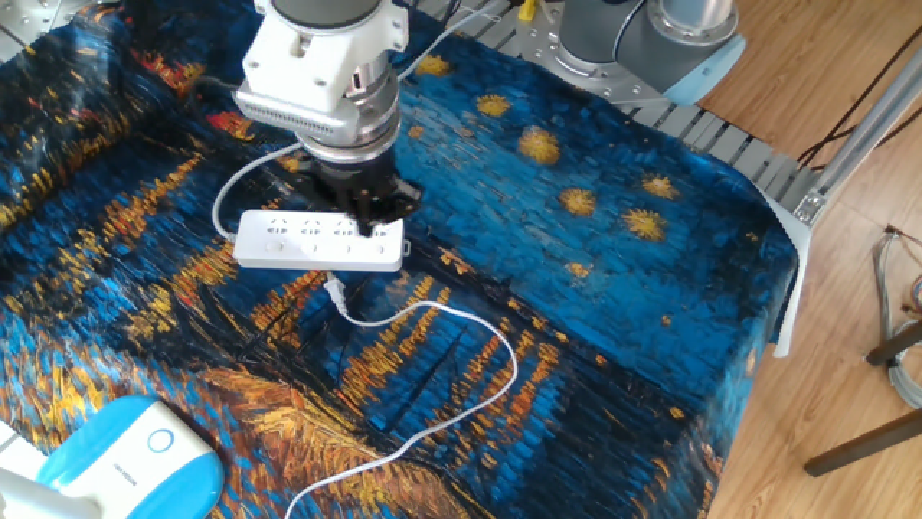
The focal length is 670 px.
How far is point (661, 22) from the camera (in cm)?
83.7
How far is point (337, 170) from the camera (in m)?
0.556
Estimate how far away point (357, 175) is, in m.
0.561
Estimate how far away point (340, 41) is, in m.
0.435
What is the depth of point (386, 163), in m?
0.575
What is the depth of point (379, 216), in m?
0.650
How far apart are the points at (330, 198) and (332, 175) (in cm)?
9.0
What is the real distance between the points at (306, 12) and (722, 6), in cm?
56.9
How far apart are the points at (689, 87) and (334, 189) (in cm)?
51.0
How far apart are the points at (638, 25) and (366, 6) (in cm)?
56.8
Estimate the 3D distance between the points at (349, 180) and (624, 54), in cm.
52.2
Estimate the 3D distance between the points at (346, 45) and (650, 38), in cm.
55.4
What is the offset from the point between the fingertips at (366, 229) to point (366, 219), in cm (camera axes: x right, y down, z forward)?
0.6, -0.8, -4.4
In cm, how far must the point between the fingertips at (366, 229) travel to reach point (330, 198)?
6.7
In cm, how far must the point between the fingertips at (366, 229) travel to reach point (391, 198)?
6.9
